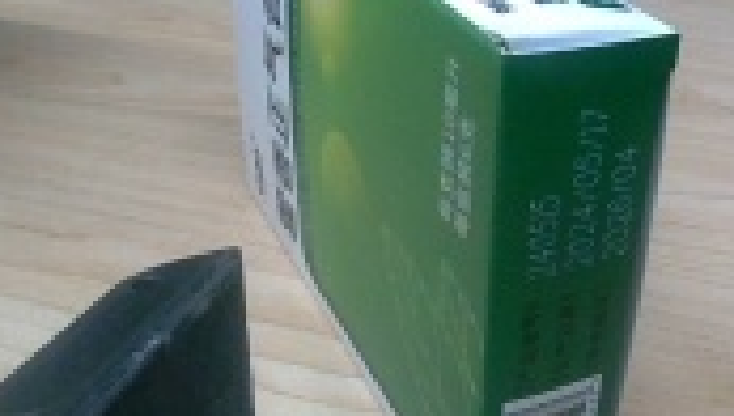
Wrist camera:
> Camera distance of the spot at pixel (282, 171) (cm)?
22.5 cm
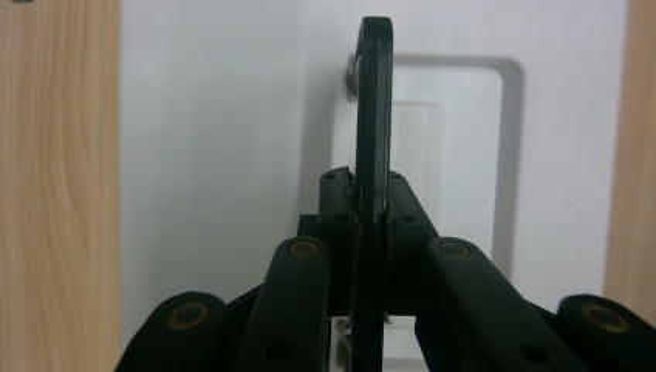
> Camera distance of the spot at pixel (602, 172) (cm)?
24.7 cm
